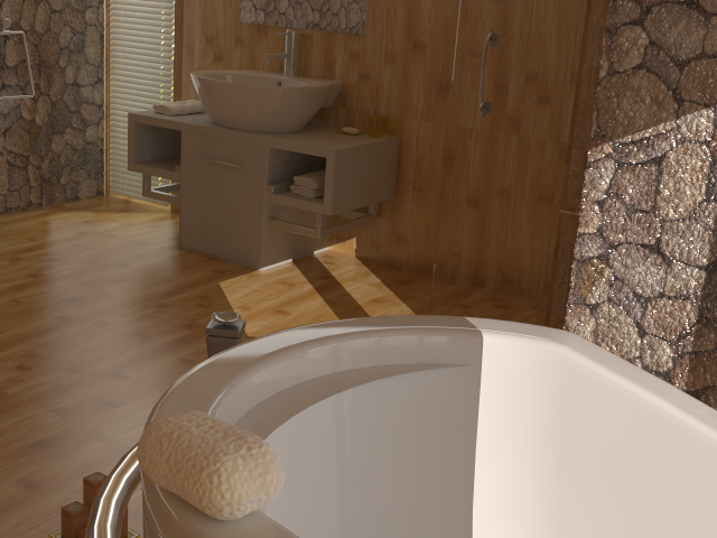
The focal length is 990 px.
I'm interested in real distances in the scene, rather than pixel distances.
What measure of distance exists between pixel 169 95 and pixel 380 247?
139 centimetres

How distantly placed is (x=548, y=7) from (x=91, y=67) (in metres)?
2.68

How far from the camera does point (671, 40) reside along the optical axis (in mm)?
2387

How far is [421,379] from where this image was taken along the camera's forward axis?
1601 mm

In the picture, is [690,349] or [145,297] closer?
[690,349]

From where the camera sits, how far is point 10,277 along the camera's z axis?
3881 millimetres

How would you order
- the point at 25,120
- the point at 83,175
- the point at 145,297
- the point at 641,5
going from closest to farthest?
the point at 641,5
the point at 145,297
the point at 25,120
the point at 83,175

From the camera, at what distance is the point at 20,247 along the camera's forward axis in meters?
4.29

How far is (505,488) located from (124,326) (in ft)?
6.91

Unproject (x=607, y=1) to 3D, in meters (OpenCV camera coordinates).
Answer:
(0.61, -0.65, 2.45)

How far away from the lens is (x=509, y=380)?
1605 mm

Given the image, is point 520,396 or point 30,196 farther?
point 30,196

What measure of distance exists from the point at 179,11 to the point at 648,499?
388cm

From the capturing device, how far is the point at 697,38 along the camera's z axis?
235 centimetres

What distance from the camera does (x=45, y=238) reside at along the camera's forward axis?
446 cm

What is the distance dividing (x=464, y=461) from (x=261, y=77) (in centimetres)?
311

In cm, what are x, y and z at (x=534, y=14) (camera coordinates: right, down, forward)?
(57, -83, 325)

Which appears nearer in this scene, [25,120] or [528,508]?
[528,508]

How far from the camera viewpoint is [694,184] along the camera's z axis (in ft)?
7.96

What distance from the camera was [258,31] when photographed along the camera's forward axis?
15.0ft

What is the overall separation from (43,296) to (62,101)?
5.20ft

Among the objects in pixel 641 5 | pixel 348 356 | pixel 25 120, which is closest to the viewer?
pixel 348 356

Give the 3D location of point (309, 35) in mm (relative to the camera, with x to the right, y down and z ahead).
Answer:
(-219, -1046, 4435)
